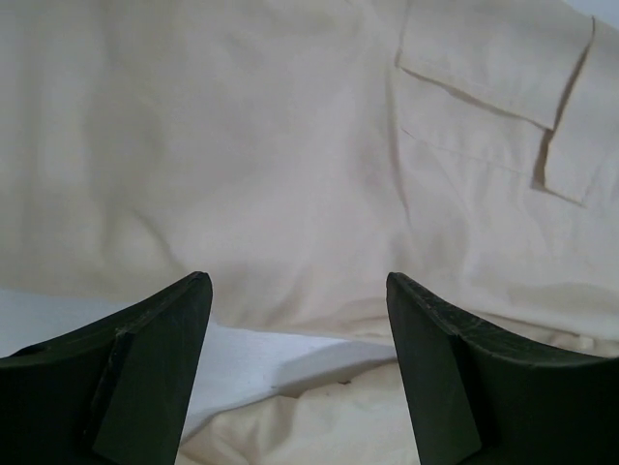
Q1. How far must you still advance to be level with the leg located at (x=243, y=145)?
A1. Approx. 8.7 cm.

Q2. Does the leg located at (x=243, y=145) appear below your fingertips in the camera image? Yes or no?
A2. No.

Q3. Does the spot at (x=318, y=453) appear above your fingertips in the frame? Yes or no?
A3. No.

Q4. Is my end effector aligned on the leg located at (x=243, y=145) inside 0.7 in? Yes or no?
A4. No.

